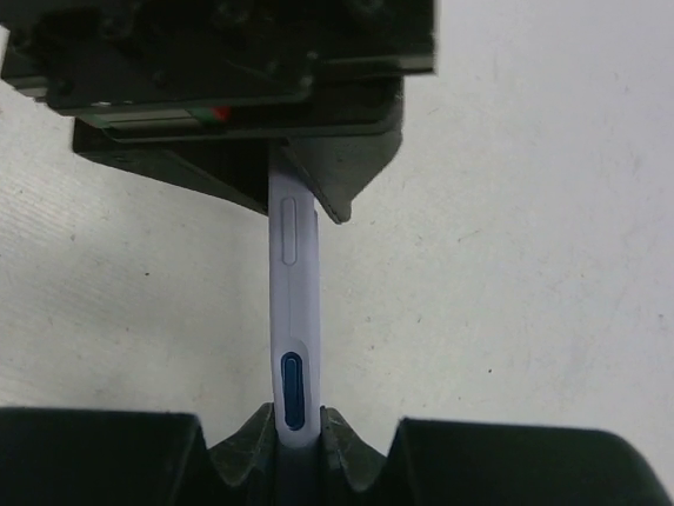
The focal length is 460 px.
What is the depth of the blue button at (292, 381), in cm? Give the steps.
Actual size: about 1.9 cm
Edges: (290, 352), (296, 429)
Size in pixels = sqrt((296 - 290)^2 + (429 - 352)^2) = 77 px
Distance = focal length * actual size / size in pixels = 460 * 1.9 / 77 = 11.4 cm
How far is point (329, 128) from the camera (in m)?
0.072
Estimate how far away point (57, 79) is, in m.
0.071
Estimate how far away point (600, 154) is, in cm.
41.1
